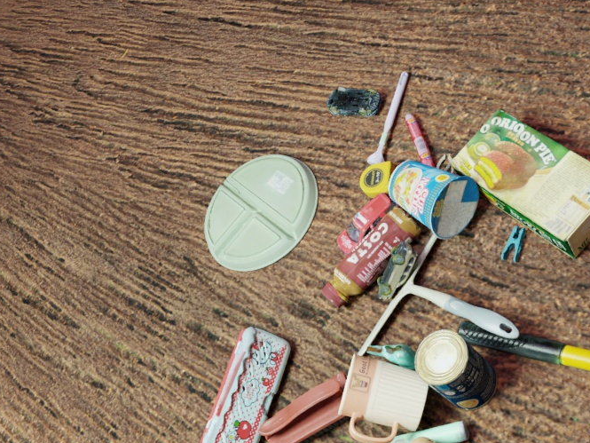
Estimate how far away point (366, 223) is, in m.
1.258
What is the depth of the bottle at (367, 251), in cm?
124.0
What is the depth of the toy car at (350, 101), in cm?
141.8
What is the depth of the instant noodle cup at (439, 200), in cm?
119.8
